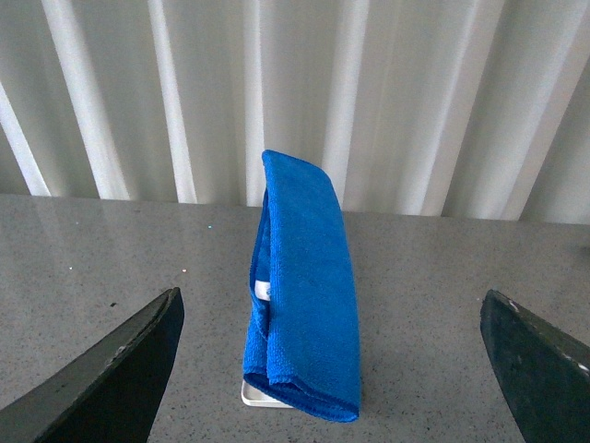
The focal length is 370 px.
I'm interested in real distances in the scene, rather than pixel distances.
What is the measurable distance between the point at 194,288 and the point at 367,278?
0.248m

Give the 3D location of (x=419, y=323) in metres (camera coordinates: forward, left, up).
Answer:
(0.467, -0.159, -0.123)

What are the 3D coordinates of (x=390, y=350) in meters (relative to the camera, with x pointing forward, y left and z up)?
(0.426, -0.111, -0.143)

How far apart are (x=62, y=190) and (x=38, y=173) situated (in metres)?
0.055

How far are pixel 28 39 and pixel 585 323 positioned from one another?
3.028 ft

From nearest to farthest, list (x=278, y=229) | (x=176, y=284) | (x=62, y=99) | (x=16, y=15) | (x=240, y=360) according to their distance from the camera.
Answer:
(x=278, y=229), (x=240, y=360), (x=176, y=284), (x=16, y=15), (x=62, y=99)

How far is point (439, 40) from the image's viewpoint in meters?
0.560

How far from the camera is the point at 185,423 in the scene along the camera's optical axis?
0.342 m

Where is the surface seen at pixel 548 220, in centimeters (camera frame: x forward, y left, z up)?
(74.7, -52.0, 1.4)

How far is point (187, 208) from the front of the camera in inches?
27.73

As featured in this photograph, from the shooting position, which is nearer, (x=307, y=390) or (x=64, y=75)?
(x=307, y=390)

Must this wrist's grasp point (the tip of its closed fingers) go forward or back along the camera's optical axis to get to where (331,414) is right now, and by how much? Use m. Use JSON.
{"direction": "forward", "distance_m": 0.181}

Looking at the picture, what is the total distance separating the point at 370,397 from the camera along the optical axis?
373 mm

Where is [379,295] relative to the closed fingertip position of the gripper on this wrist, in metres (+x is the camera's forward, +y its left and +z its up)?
(0.408, -0.108, -0.074)

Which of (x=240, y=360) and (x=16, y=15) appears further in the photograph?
(x=16, y=15)

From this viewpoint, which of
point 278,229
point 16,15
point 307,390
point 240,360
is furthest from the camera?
point 16,15

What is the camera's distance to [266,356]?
271 millimetres

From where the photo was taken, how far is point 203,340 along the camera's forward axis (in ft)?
1.405

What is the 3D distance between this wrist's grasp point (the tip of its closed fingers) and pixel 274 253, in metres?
0.234

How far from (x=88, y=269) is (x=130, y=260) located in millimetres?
57

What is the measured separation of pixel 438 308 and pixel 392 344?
0.327ft

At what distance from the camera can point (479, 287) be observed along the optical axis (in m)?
0.535

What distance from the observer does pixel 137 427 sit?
0.078 metres

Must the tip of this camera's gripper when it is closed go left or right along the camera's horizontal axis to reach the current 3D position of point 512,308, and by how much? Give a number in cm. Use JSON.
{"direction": "right", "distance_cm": 4.4}

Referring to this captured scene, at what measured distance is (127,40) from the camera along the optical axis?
58.7cm

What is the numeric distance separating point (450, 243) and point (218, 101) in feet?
1.551
